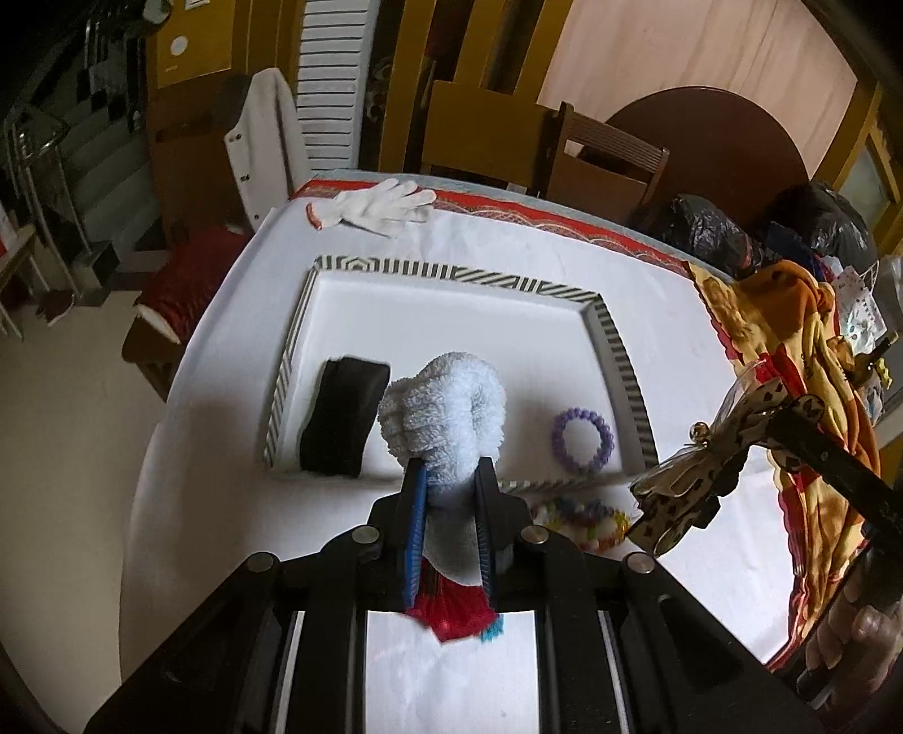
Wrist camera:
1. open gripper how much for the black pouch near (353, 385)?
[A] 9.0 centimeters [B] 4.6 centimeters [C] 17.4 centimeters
[B] 4.6 centimeters
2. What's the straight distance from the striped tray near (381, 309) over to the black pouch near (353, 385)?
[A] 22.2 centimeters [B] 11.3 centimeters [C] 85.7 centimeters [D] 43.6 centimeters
[B] 11.3 centimeters
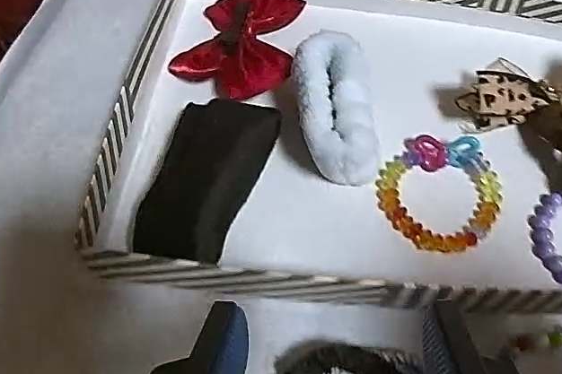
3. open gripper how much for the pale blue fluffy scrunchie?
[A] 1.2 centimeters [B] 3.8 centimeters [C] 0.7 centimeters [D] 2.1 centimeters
[B] 3.8 centimeters
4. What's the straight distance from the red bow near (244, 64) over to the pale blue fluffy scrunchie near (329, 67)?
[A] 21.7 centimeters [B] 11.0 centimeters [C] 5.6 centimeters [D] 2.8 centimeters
[C] 5.6 centimeters
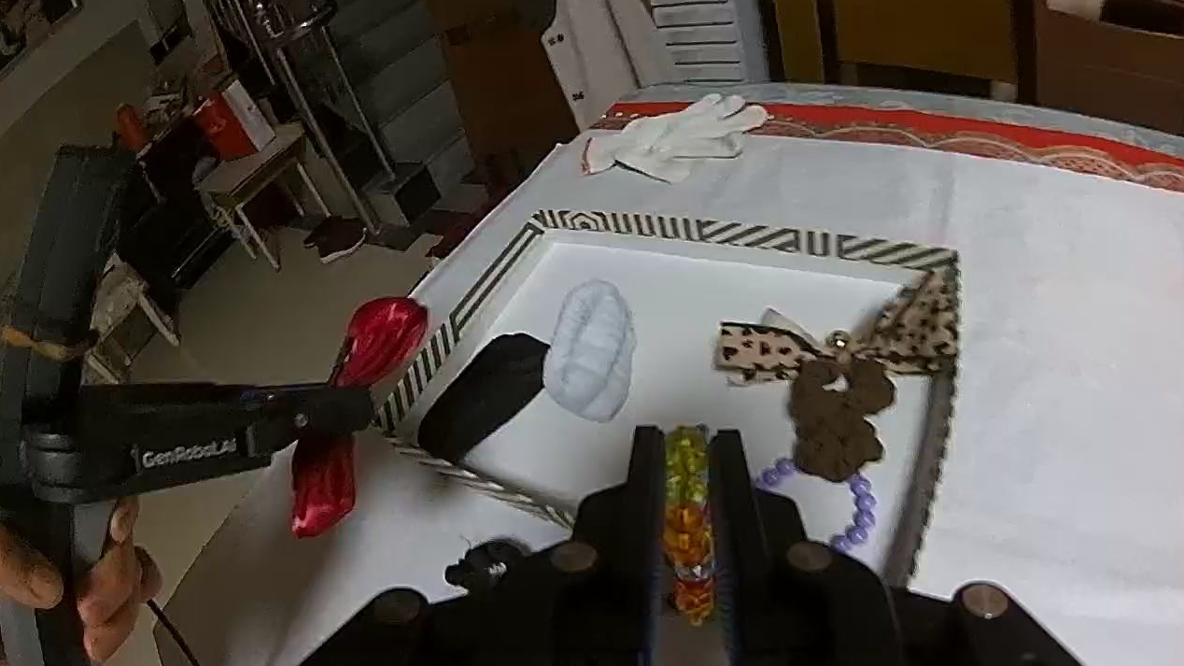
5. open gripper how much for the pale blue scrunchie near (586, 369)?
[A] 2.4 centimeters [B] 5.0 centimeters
[B] 5.0 centimeters
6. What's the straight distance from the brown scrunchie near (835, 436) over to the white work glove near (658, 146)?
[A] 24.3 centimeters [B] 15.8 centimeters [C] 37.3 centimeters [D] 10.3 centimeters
[C] 37.3 centimeters
